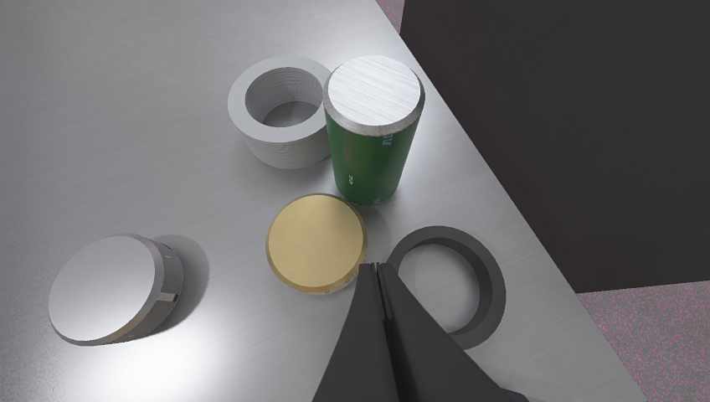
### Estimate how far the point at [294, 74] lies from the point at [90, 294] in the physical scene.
26 centimeters

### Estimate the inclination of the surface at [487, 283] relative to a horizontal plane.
89°

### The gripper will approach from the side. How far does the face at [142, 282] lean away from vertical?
90°

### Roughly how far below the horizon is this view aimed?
67°

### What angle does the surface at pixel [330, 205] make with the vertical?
90°

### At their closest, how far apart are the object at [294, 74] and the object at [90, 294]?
12 centimeters

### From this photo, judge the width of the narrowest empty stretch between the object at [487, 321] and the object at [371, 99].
4 centimeters

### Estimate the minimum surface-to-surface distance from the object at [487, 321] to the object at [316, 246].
2 centimeters

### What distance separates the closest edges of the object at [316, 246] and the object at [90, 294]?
8 centimeters

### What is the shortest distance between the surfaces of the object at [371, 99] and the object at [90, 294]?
16 centimeters

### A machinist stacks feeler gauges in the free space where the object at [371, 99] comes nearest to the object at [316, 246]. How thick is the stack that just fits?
1 centimeter

